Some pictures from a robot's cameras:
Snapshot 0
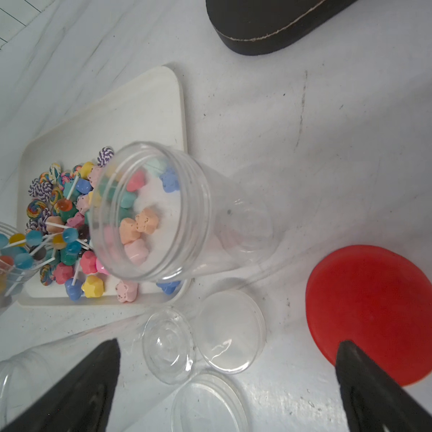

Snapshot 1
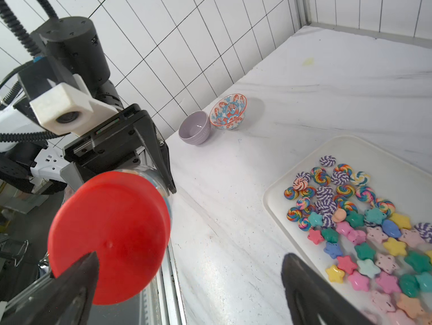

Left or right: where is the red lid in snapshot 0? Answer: Right
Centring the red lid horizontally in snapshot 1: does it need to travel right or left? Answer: Right
